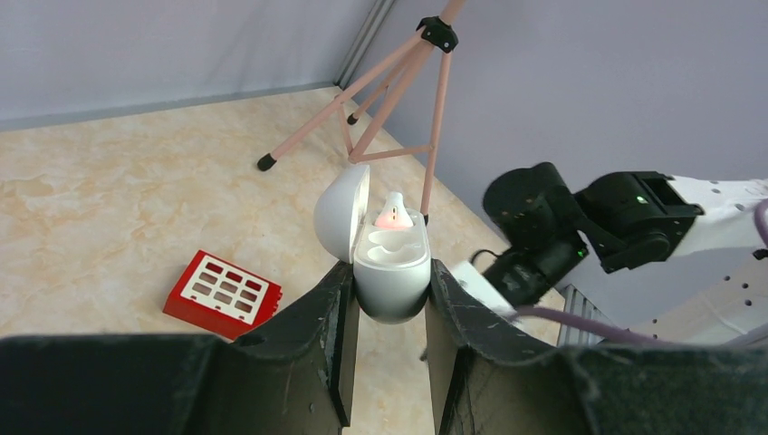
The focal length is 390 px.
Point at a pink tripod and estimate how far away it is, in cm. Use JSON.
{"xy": [436, 35], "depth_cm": 54.3}
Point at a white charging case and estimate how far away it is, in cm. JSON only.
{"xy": [388, 254], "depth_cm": 12.0}
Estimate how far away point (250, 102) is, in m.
0.691
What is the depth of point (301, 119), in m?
0.744
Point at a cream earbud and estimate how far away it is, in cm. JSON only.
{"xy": [393, 219], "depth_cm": 13.3}
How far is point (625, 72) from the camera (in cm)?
70.5
